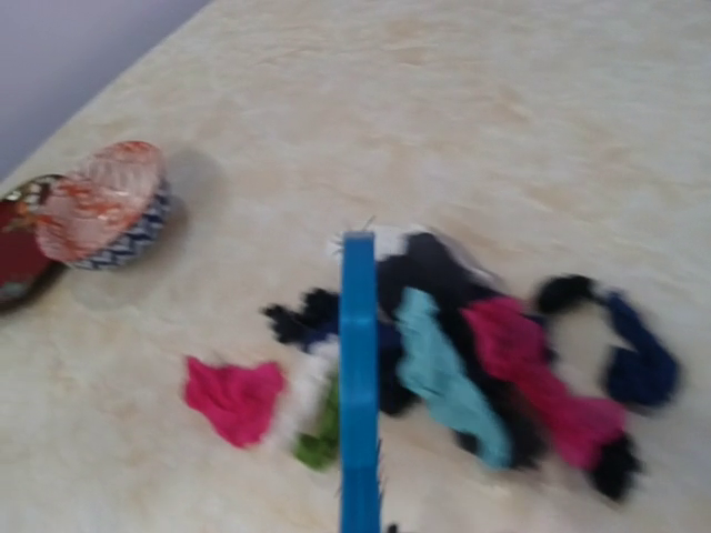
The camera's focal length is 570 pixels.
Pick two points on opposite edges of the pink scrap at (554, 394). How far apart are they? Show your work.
Real span: about 9.6 cm
Edge pixels: (468, 307), (603, 444)
Span in pixels = sqrt((603 - 468)^2 + (444 - 307)^2) = 192 px
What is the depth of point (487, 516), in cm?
26.2
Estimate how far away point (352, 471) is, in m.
0.11
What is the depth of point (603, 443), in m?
0.25
